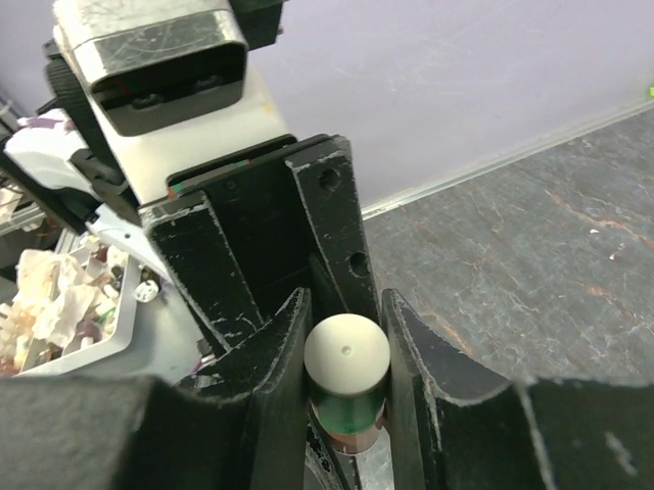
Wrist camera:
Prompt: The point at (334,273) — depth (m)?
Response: Roughly 0.158 meters.

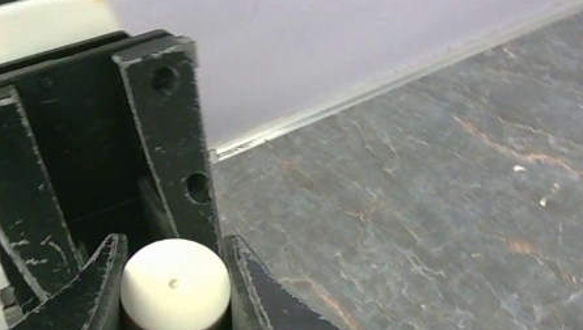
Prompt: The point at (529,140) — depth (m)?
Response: Roughly 0.645 meters.

